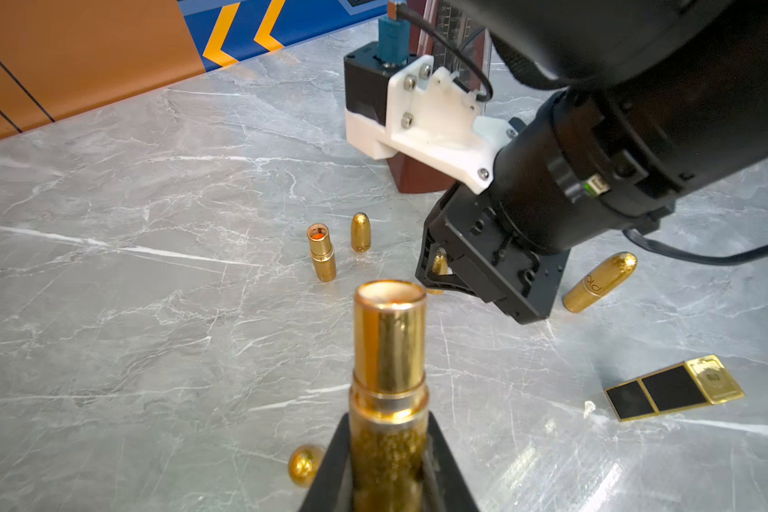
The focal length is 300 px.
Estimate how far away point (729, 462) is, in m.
0.22
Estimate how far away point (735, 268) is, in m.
0.30
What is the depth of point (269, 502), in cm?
19.4
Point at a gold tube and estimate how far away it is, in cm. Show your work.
Location: (378, 491)
Edge pixels: (349, 405), (427, 405)
Size in the image = 427 - 349 = 78 px
Actual size ~ 1.7 cm
Depth = focal length * actual size / size in the image = 300 * 1.7 / 78 = 6.5 cm
